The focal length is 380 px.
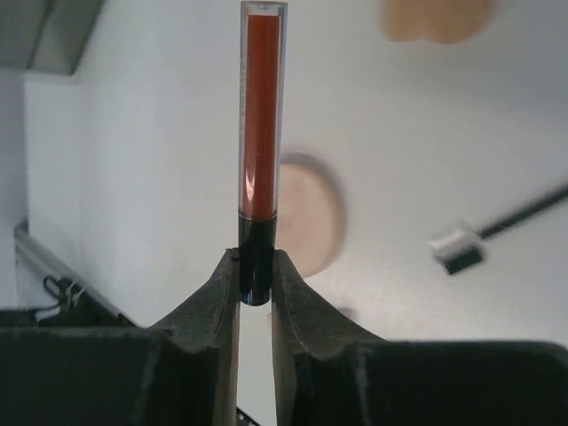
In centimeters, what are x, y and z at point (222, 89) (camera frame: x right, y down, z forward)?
(-5.4, -10.8, 33.0)

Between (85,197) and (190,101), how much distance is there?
0.251m

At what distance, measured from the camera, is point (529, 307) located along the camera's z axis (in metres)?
0.216

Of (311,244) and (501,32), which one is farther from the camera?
(311,244)

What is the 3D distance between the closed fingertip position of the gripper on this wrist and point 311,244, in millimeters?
138

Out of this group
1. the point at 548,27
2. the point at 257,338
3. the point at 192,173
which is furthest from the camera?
the point at 192,173

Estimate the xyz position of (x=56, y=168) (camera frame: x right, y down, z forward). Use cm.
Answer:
(-34.0, -6.7, 54.9)

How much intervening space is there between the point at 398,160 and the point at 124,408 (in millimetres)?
240

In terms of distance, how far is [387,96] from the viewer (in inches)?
9.70

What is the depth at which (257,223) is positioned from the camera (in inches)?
5.22

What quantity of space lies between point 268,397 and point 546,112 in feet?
0.987

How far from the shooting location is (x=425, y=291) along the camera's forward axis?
0.817 feet

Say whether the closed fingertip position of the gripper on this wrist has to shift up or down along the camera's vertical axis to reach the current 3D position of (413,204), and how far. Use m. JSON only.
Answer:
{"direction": "up", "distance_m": 0.022}

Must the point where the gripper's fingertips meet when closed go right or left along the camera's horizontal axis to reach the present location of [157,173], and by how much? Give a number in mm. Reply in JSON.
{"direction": "left", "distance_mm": 125}

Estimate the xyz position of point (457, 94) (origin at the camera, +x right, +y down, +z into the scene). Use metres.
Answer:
(0.098, -0.067, 0.223)

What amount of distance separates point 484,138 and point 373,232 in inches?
3.47

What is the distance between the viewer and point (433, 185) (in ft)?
0.778

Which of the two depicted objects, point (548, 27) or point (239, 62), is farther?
point (239, 62)

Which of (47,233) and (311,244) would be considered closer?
(311,244)

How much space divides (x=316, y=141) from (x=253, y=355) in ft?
0.663

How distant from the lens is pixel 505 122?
21.1 centimetres

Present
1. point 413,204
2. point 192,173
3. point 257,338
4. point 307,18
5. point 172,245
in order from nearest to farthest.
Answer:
1. point 413,204
2. point 307,18
3. point 257,338
4. point 192,173
5. point 172,245

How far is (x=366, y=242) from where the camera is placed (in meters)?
0.269

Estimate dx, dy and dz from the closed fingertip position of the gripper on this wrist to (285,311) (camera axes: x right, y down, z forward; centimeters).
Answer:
(1.1, 0.6, -6.0)

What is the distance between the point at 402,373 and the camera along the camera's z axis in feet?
0.105

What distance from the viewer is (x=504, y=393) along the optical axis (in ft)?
0.104

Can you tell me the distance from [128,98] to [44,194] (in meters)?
0.289
